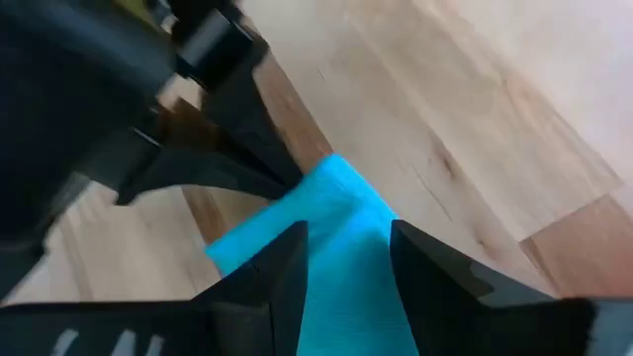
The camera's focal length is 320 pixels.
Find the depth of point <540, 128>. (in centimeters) around 13.1 centimeters
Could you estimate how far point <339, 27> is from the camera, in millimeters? around 167 millimeters
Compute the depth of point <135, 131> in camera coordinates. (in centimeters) around 9.4 centimeters
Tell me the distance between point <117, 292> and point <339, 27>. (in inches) around 7.9 inches
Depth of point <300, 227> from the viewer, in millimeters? around 98 millimeters
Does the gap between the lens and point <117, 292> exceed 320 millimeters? no
